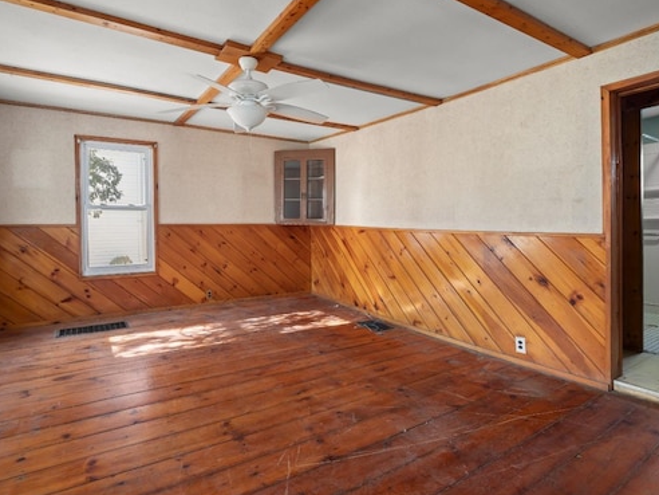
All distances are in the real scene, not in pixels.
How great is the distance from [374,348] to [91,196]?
3679mm

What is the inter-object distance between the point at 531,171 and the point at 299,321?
2.78 metres

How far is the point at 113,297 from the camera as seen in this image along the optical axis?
4168 millimetres

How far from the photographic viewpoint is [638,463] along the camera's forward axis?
1.90m

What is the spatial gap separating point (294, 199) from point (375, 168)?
4.49 feet

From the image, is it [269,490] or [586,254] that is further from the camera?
[586,254]

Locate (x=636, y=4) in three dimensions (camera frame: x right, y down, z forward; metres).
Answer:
(1.74, -1.39, 2.17)

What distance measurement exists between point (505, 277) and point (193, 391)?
268 cm

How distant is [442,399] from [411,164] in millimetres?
2473

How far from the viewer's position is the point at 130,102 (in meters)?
3.58

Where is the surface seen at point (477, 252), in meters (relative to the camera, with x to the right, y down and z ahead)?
(1.34, 0.04, 3.43)

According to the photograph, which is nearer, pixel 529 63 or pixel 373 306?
pixel 529 63

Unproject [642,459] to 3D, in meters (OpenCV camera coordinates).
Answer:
(1.52, 1.03, 1.94)

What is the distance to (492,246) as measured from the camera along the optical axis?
3317mm

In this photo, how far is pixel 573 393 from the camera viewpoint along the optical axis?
264 centimetres

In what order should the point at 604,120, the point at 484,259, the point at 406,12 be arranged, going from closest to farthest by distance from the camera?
the point at 406,12 → the point at 604,120 → the point at 484,259

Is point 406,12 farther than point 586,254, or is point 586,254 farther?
point 586,254

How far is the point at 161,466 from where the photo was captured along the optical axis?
66.3 inches

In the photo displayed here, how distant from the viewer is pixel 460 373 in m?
2.93

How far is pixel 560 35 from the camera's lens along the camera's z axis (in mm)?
2443

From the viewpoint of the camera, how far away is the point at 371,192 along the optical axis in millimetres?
4572

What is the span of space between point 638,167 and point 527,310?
160 centimetres

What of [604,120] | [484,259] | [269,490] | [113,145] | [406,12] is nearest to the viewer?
[269,490]
